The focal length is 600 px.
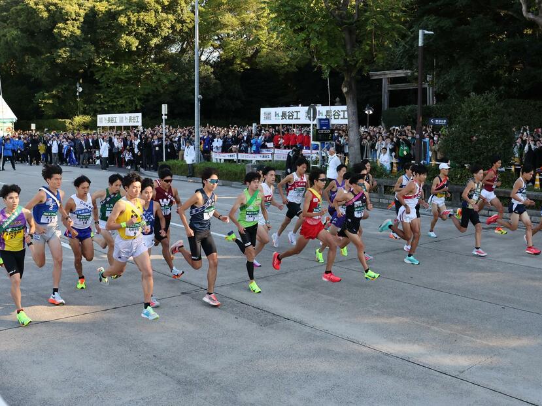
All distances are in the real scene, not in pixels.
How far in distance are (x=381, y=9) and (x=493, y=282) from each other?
12.3 metres

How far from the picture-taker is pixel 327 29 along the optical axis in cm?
1939

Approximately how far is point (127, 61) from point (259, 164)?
3200 centimetres

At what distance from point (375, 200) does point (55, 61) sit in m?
38.4

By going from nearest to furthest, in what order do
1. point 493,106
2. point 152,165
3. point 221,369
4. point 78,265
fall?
point 221,369
point 78,265
point 493,106
point 152,165

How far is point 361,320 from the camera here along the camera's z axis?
743cm

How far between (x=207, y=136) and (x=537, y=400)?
27.8 metres

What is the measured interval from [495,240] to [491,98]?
621 cm

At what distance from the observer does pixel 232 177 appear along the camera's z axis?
79.5 ft

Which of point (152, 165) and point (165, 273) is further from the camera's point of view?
point (152, 165)

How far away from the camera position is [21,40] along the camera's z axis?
48.9 meters

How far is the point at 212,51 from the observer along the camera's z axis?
5322 centimetres

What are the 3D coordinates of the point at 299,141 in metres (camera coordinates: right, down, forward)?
(1.37, -2.99, 29.23)

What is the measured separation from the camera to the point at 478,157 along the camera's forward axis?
1698cm

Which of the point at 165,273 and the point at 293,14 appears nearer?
the point at 165,273

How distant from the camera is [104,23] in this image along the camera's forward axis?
160ft

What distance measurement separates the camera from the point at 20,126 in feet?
185

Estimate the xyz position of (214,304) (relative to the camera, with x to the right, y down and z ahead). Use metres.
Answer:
(-0.75, 1.34, 7.91)

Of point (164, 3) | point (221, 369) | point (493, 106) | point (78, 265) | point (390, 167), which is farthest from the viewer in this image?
point (164, 3)

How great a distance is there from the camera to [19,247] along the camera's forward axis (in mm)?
7328

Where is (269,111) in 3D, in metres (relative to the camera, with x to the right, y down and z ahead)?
(-0.06, -4.27, 27.85)

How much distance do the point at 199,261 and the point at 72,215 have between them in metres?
1.96

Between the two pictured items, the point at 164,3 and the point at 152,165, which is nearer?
the point at 152,165
